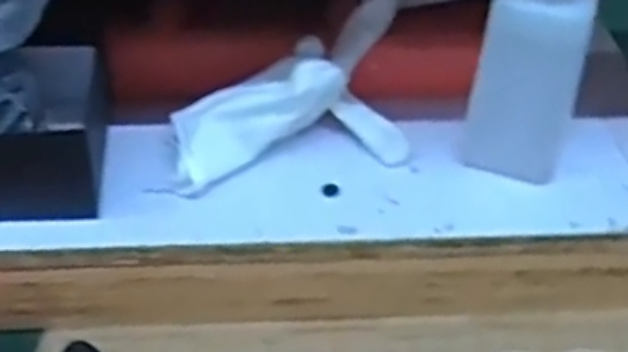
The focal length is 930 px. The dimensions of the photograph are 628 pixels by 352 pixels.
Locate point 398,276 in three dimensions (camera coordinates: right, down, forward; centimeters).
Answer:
(4.5, 5.4, 50.1)

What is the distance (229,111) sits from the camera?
19.97 inches

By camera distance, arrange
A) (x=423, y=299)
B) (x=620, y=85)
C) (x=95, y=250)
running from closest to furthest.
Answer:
(x=95, y=250) < (x=423, y=299) < (x=620, y=85)

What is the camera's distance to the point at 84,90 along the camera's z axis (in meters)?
0.483

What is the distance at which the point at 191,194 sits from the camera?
50.0 centimetres

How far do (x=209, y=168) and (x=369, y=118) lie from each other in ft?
0.336

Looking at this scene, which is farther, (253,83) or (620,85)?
(620,85)

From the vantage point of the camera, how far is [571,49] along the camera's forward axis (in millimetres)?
488

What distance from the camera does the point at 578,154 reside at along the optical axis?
538mm

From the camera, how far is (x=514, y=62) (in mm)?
492

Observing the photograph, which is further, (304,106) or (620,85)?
(620,85)

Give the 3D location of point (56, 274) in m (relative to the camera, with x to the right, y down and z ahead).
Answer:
(-0.132, 0.051, 0.474)

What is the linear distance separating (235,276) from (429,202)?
0.371 feet

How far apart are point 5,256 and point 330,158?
18.5 cm

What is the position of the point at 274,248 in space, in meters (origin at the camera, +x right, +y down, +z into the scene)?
(-0.021, 0.038, 0.486)

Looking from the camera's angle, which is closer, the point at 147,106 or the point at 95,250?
the point at 95,250

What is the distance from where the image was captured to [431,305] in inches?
20.46

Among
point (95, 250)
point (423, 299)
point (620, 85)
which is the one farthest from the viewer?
point (620, 85)

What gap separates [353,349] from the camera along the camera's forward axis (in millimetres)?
493

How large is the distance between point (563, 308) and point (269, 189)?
0.178 metres

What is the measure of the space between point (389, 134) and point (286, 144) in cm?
5.9

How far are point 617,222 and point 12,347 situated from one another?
1.092 ft

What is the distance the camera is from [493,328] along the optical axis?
50.9 cm
